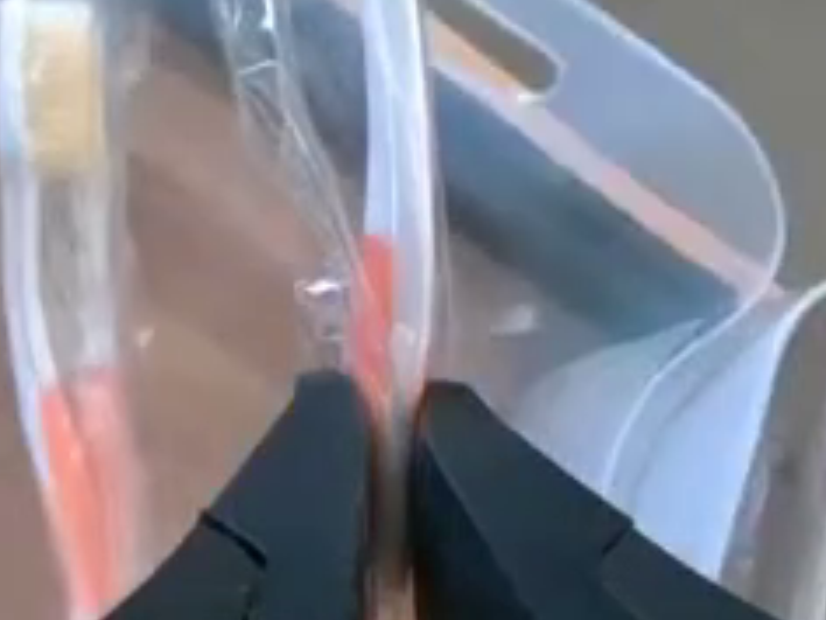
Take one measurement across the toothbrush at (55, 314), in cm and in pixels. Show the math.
True size ≈ 2.0 cm
Endpoints: (9, 318), (117, 309)
Size in the image = √((117 − 9)² + (318 − 309)²) = 108 px
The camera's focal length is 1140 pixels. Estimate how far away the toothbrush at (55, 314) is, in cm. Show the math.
Distance = focal length × true size / size in the image = 1140 × 2.0 / 108 = 21.1 cm
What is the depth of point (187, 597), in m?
0.066
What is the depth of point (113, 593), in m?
0.203
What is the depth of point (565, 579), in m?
0.068
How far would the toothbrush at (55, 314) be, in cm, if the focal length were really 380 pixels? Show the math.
Distance = focal length × true size / size in the image = 380 × 2.0 / 108 = 7.0 cm
